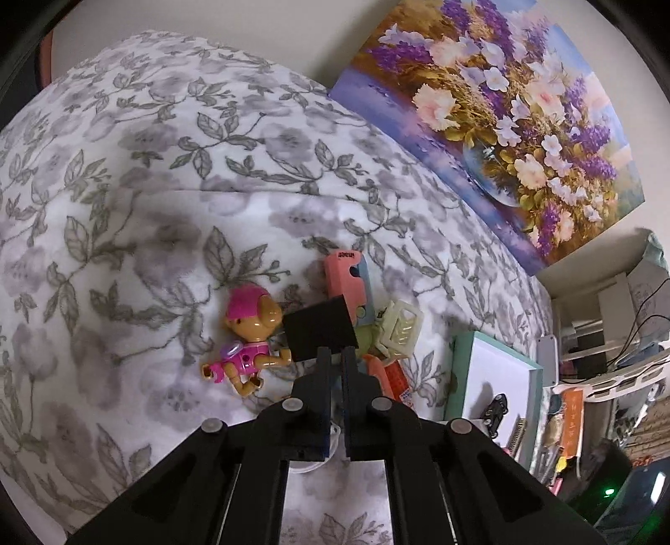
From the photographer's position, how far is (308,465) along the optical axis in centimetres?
17.7

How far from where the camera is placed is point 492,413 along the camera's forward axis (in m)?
0.266

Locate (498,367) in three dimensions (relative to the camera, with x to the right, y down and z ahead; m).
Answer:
(0.257, 0.122, 0.330)

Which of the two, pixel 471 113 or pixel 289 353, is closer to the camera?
pixel 289 353

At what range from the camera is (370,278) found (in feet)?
0.868

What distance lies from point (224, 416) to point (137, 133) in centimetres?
30.0

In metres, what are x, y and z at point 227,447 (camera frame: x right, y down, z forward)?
(-0.030, 0.044, 0.058)

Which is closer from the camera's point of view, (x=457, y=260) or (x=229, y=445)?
(x=229, y=445)

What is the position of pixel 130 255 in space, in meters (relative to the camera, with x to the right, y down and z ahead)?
(-0.167, -0.027, 0.161)

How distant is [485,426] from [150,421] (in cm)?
36.2

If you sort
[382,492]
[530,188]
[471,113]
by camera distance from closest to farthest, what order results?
1. [382,492]
2. [471,113]
3. [530,188]

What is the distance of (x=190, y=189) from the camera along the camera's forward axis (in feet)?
0.656

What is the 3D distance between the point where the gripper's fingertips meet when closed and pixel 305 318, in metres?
0.063

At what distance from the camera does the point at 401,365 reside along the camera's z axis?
0.252m

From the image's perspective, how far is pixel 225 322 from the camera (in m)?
0.170

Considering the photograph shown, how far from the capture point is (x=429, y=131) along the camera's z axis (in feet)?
1.125

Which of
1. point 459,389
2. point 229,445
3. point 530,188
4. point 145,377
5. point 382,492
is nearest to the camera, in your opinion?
point 229,445

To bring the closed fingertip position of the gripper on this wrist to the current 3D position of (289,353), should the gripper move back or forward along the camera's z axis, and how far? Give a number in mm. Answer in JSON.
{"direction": "forward", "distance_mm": 53}

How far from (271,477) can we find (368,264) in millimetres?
236

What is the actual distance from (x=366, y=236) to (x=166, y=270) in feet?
0.661

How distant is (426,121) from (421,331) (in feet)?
1.063

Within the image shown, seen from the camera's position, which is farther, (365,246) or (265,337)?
(365,246)

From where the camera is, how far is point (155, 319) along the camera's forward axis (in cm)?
16.2

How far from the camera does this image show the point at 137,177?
6.94 inches

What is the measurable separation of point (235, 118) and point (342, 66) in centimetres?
24.2

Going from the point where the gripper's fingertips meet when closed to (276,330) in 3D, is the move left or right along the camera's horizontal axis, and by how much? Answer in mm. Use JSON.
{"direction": "left", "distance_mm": 47}

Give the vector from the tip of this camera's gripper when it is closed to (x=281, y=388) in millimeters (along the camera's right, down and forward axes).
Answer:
(-42, 45, 62)
